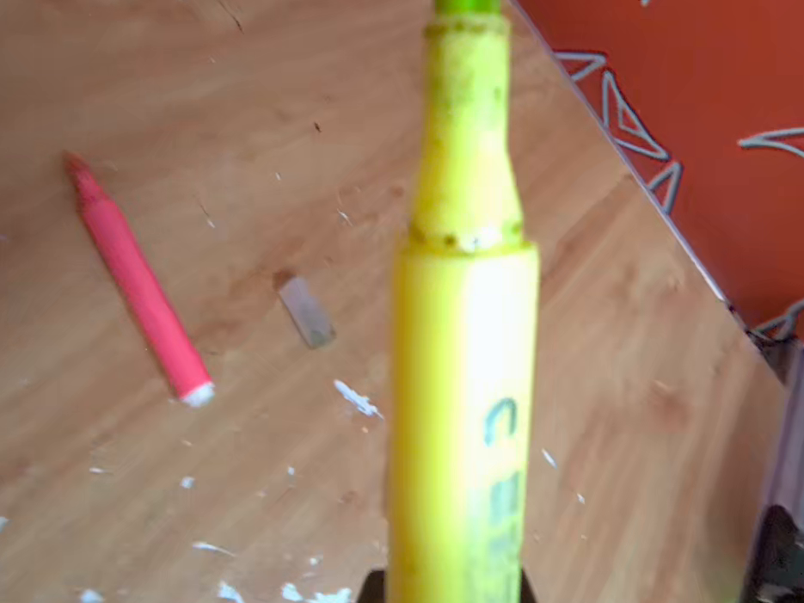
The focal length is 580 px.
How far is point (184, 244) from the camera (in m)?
0.292
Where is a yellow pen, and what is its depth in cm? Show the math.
Position in the image: (468, 261)
Edge pixels: (393, 368), (532, 373)
Span in the image = sqrt((532 - 393)^2 + (373 - 368)^2) = 139 px
Actual span: about 1.4 cm
Depth = focal length * actual span / span in the image = 580 * 1.4 / 139 = 5.8 cm
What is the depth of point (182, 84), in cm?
32.5
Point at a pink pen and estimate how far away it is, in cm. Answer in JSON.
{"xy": [113, 236], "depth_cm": 26.5}
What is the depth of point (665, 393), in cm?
46.7
